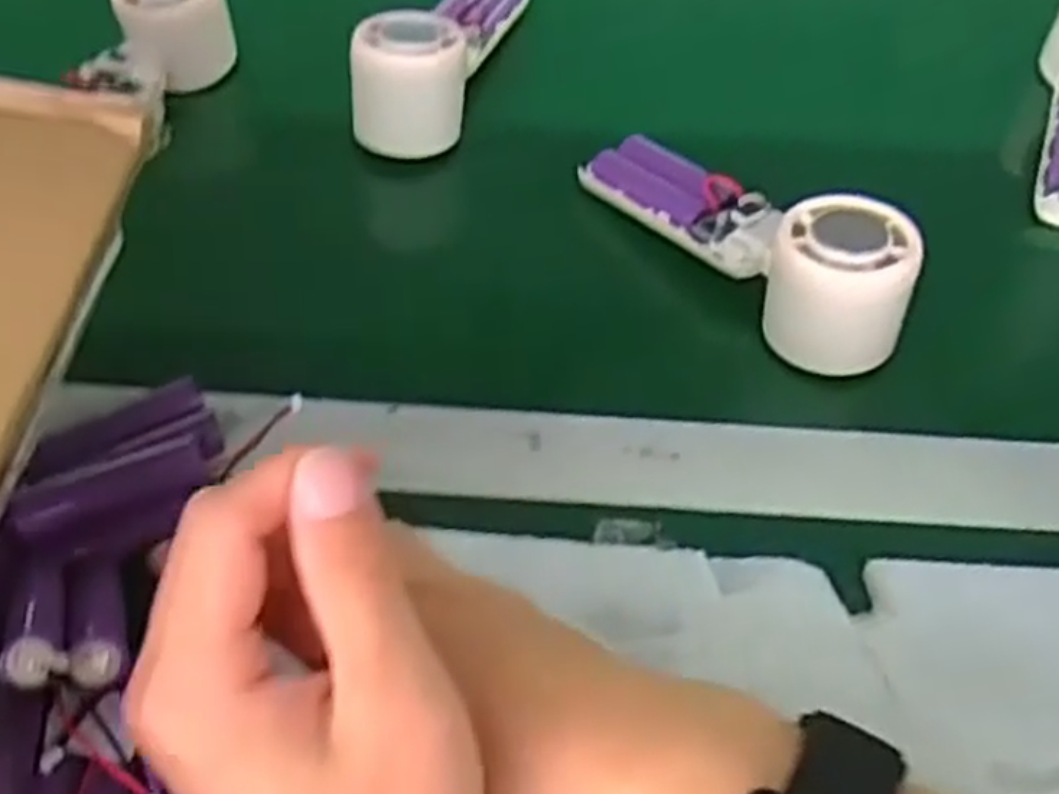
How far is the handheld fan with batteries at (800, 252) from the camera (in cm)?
49.0
